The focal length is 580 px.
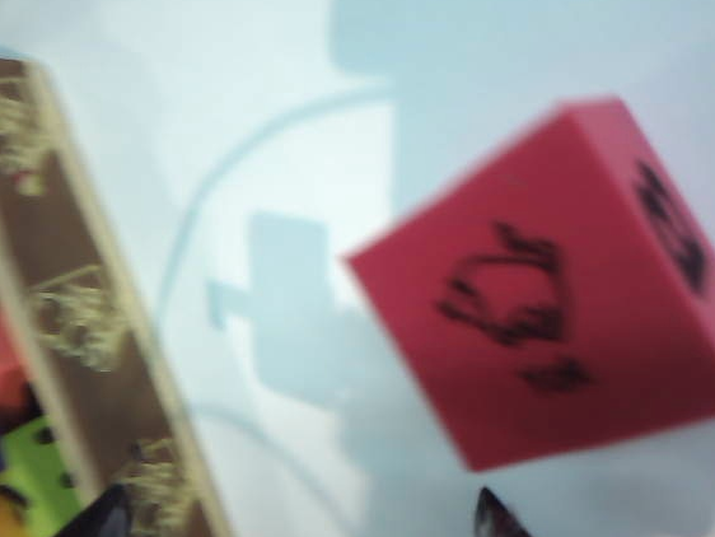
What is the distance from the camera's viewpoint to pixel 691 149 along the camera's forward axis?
120 millimetres

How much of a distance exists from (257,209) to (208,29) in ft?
0.18

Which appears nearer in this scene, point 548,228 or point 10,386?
point 548,228

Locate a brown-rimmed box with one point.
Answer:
[66,328]

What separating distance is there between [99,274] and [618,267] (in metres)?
0.20

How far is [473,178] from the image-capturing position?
9.4 cm

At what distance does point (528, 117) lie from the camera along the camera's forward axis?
135 mm

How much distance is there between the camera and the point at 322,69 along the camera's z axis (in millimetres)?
161

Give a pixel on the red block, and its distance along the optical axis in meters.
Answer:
(561, 316), 0.092 meters

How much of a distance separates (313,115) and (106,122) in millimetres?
95

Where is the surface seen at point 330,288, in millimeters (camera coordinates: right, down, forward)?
(-9, 6, 181)

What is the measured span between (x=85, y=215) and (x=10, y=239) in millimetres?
31

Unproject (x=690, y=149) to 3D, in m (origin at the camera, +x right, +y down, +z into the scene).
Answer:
(0.068, -0.024, 0.120)

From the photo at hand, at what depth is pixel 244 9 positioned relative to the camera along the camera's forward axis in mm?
169

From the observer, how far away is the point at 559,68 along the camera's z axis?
129 millimetres

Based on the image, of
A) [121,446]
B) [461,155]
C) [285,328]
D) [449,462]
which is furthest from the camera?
[121,446]

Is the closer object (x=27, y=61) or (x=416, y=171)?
(x=416, y=171)

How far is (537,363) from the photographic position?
9.7 cm

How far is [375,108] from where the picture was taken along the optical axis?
0.15 meters
